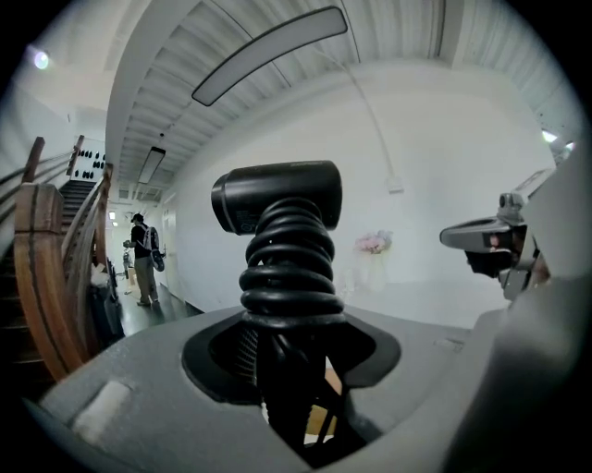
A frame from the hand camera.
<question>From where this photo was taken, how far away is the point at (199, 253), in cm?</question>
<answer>about 167.4 centimeters</answer>
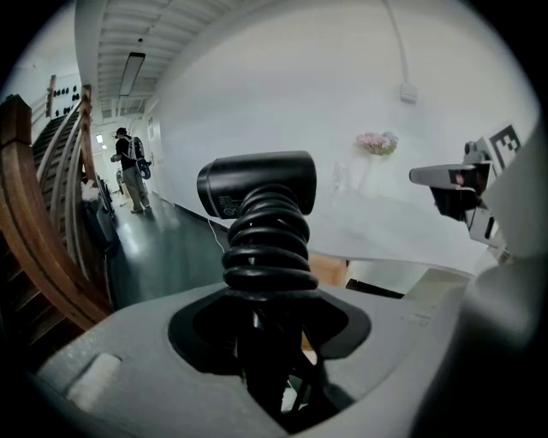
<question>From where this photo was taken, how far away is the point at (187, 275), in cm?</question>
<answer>about 101.5 centimeters</answer>
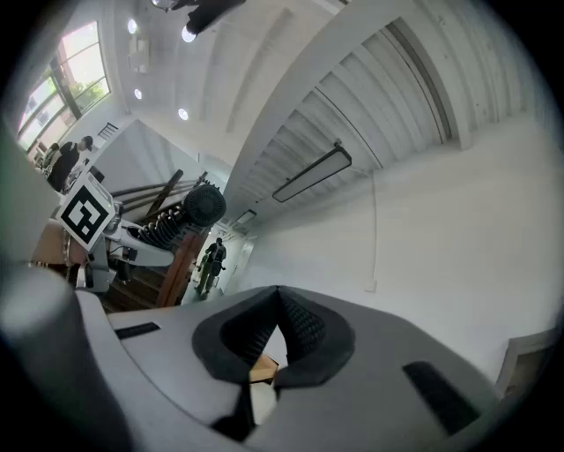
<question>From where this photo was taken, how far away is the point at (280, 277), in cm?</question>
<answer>about 189.7 centimeters</answer>
